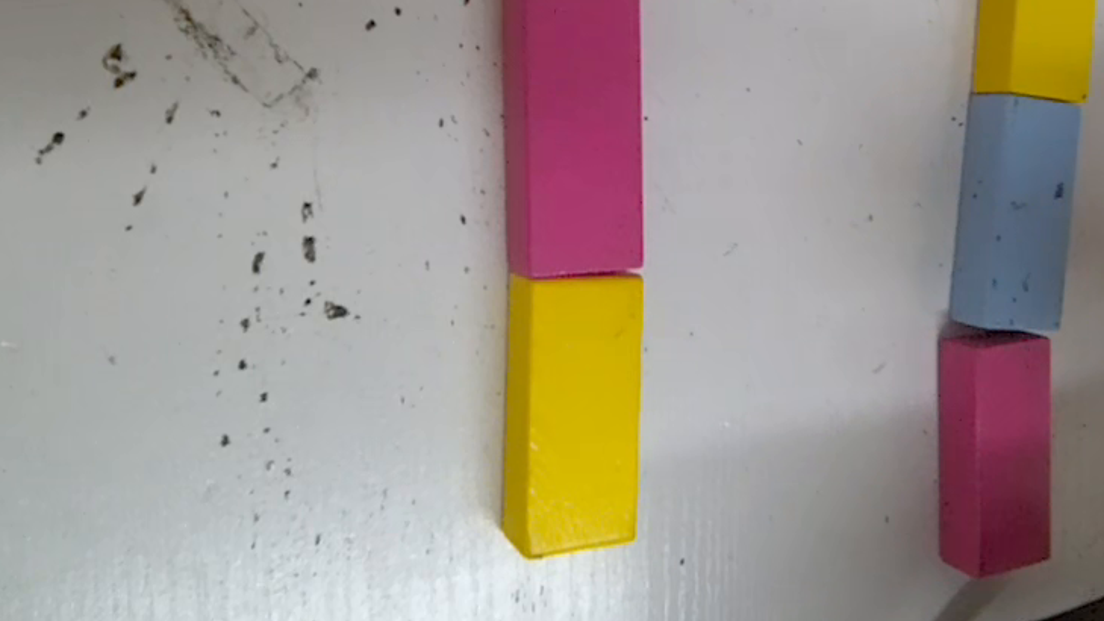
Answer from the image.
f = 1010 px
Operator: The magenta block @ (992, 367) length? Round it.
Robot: 6 centimeters
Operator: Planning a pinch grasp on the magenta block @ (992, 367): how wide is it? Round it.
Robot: 3 centimeters
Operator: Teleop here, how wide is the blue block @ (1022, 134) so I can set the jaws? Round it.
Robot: 3 centimeters
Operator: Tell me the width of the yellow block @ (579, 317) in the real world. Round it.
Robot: 3 centimeters
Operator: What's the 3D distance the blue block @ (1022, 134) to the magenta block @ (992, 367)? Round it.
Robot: 6 centimeters
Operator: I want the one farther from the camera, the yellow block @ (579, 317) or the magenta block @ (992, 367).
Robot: the magenta block
